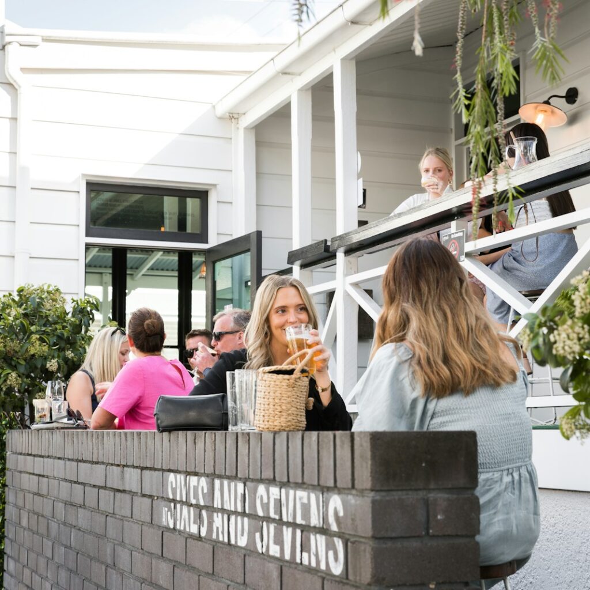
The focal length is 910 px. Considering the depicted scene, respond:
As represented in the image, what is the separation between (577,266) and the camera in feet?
12.1

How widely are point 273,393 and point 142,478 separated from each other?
107 cm

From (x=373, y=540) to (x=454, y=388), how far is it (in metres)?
0.51

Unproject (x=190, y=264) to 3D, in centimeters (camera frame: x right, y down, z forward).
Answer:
(-95, -28, 821)

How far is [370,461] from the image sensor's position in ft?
5.70

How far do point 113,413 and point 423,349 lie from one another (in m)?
2.08

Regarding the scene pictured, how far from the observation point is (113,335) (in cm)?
520

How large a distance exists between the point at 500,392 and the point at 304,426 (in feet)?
1.60

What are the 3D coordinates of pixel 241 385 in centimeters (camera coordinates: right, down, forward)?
(-15, 25, 250)

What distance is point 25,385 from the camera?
583 cm

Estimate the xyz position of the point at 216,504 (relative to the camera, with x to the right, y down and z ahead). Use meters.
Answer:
(-0.22, 0.58, 2.49)

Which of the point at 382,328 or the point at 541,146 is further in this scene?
the point at 541,146

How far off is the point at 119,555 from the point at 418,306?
1675 mm

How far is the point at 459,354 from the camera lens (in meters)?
2.12

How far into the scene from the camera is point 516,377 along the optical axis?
221 cm

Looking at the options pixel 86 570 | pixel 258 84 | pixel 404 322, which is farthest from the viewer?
pixel 258 84

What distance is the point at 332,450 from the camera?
1871 mm

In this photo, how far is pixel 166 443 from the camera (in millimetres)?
2891

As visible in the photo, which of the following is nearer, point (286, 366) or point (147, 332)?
point (286, 366)

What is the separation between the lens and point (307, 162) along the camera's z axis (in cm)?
697

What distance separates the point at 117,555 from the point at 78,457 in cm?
78

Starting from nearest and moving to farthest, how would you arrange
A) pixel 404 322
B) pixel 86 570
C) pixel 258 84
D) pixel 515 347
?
pixel 404 322
pixel 515 347
pixel 86 570
pixel 258 84
